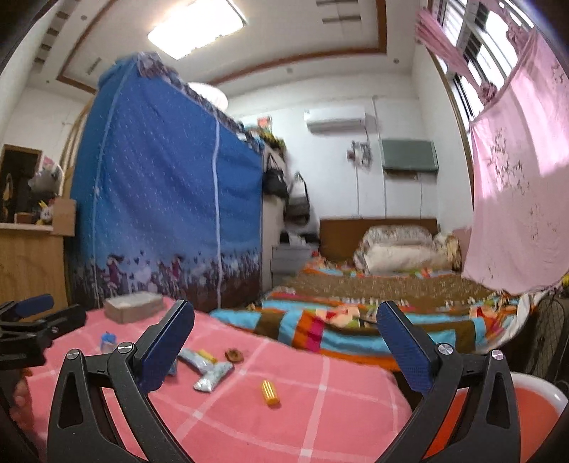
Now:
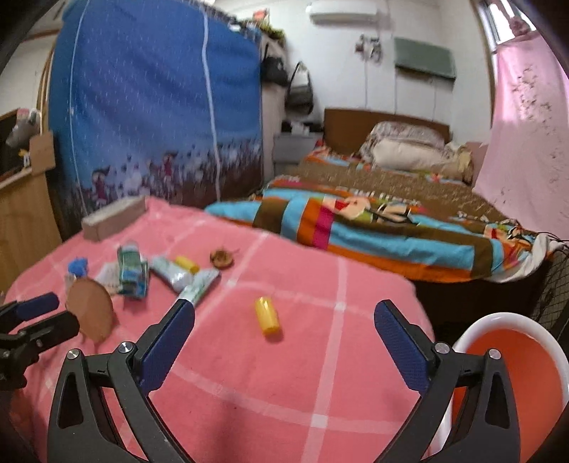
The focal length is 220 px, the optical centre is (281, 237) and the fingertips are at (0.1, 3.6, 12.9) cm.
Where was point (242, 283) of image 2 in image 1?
[250, 372]
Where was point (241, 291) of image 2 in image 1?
[250, 377]
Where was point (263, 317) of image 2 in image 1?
[266, 392]
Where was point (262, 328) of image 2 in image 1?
[266, 399]
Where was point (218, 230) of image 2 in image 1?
[230, 335]
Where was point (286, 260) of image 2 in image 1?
[283, 358]
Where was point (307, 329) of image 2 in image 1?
[298, 401]
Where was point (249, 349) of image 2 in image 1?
[256, 411]
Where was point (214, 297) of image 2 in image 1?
[230, 379]
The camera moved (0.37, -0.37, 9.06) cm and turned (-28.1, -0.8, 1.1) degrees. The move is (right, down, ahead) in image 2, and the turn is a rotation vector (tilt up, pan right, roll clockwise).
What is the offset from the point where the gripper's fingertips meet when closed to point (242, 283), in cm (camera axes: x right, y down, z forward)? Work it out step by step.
Match in image 1: (250, 372)
Lens distortion: too large to triangulate
Depth by eye ≈ 20.0 cm
Right of the camera ≈ -3.7 cm
Down from the camera ≈ 4.2 cm
From the fingertips = (right, down, depth) - fingertips = (-3.7, 4.2, 20.0) - (0.1, 3.6, 12.9) = (-3.8, 0.6, 7.1) cm
Between the fingers? no
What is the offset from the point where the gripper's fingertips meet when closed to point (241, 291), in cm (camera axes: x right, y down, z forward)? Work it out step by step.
Match in image 1: (250, 377)
Lens distortion: too large to triangulate
Depth by eye ≈ 18.9 cm
Right of the camera ≈ -3.6 cm
Down from the camera ≈ 4.8 cm
From the fingertips = (right, down, depth) - fingertips = (-3.6, 4.8, 18.9) - (0.1, 3.6, 12.9) = (-3.7, 1.2, 6.0) cm
Between the fingers? no
